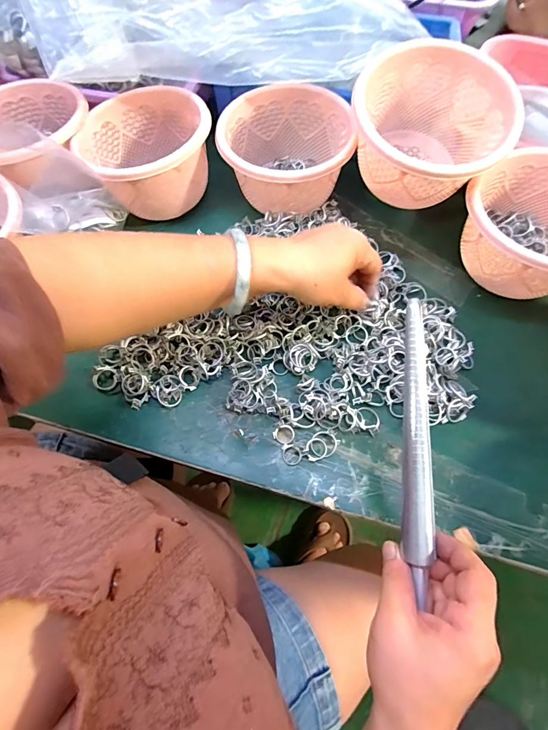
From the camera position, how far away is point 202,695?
6.62 inches

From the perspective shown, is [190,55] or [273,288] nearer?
[273,288]

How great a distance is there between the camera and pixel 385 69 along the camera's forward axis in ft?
1.151

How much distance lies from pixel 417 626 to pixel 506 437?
19.0 centimetres

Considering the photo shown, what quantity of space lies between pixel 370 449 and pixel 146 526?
0.660 ft

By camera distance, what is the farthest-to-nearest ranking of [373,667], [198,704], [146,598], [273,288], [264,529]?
[264,529], [273,288], [373,667], [146,598], [198,704]

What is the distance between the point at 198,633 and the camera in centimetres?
18.9

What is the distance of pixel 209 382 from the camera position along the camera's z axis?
35.9cm

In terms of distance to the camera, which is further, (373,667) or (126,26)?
(126,26)

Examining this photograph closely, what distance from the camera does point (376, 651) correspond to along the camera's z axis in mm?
226

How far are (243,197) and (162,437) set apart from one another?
301 millimetres

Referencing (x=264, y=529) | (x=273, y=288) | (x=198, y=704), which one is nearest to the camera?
(x=198, y=704)

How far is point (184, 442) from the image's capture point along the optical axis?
0.337 meters

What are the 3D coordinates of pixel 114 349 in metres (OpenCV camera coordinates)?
(-0.163, -0.016, 0.374)

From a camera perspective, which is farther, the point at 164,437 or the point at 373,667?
the point at 164,437

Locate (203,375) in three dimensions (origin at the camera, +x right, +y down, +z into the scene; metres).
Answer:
(-0.068, 0.010, 0.353)

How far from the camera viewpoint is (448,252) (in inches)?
16.81

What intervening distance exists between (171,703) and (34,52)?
0.624 metres

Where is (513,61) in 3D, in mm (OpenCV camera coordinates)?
(313, -397, 477)

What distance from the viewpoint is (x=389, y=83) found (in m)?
0.368

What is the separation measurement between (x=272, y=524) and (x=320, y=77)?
36.61 inches

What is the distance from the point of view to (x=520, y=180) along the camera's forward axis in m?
0.388

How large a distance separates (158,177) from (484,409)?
0.391m
